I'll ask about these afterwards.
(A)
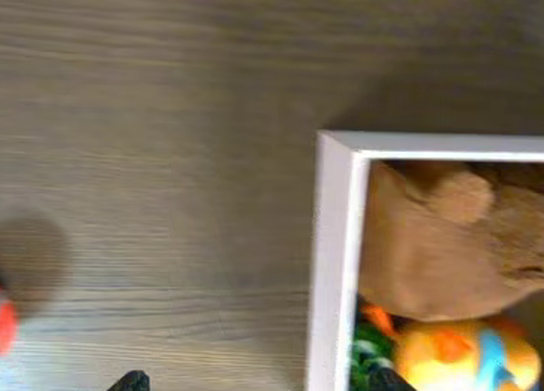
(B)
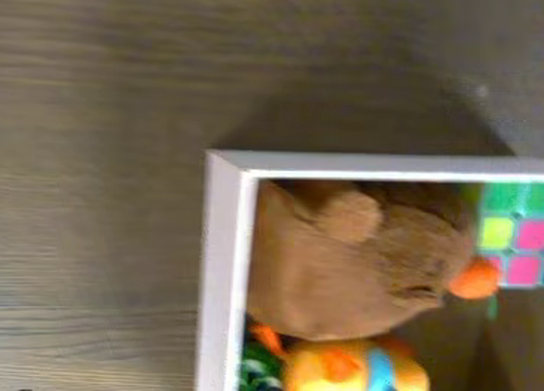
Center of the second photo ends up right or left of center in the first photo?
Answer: Right
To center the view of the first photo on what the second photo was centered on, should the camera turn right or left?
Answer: Right
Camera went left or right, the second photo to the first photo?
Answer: Left
